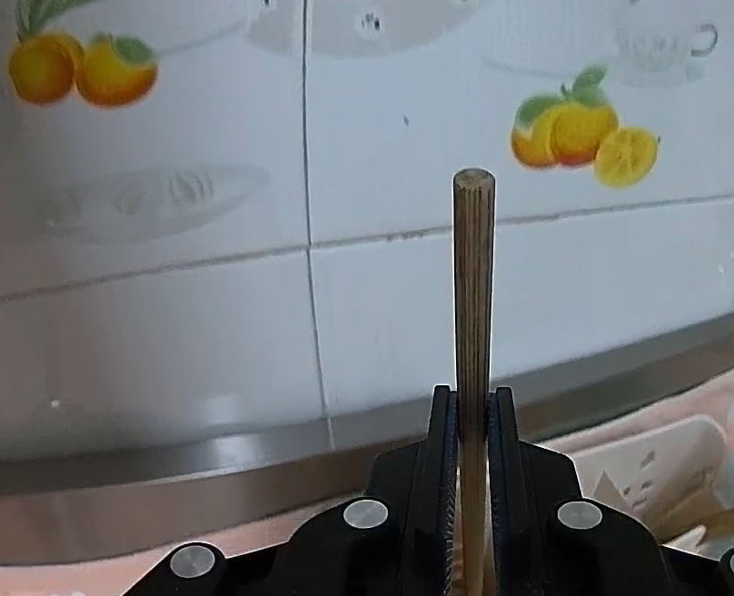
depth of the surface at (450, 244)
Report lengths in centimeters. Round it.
28 cm
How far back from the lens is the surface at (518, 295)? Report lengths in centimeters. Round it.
31 cm
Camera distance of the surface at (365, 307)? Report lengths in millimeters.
289 mm
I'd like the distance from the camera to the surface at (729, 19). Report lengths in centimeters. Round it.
24 cm
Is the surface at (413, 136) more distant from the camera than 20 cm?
yes
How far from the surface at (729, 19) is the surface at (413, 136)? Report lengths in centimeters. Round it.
20 cm
